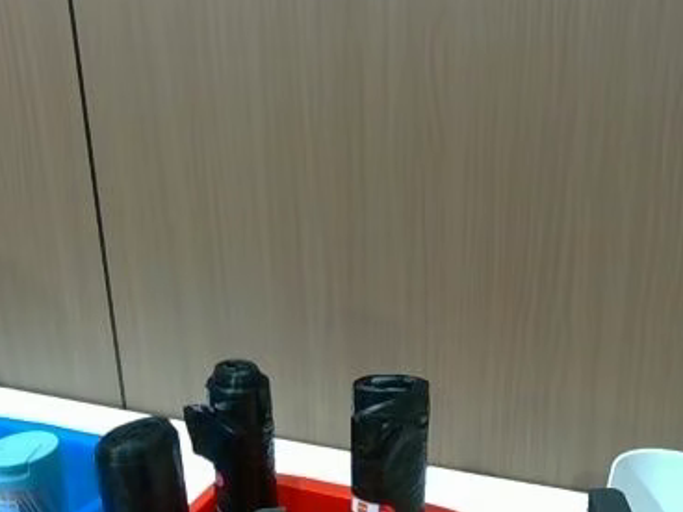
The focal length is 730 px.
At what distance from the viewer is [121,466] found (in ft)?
1.194

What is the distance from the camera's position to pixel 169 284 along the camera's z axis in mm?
705

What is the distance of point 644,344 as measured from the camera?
53.8 cm

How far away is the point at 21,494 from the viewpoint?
514 mm

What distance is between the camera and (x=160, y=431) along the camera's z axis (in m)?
0.378

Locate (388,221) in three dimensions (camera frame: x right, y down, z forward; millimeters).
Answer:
(40, -28, 600)

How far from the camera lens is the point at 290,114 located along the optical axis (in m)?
0.612

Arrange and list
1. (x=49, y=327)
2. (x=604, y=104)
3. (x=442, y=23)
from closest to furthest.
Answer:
1. (x=604, y=104)
2. (x=442, y=23)
3. (x=49, y=327)

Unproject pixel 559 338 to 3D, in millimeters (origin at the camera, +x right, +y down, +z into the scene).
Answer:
(174, 66, 565)

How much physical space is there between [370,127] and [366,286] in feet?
0.438

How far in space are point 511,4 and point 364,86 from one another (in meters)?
0.128

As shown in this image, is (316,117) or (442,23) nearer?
(442,23)

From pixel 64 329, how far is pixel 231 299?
204 millimetres

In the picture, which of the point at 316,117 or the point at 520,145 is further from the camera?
the point at 316,117

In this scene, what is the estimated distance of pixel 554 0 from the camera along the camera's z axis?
0.506 meters

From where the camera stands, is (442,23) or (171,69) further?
(171,69)

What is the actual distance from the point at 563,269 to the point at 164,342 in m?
0.390

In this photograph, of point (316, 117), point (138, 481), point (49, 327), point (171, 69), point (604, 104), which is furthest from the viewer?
point (49, 327)

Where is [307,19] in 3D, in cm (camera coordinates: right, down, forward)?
(-2.5, -18.4, 58.6)

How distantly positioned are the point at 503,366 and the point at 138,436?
0.320 m

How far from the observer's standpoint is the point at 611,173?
517mm

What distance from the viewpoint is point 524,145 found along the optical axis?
539 millimetres

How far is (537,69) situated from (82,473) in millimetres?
446
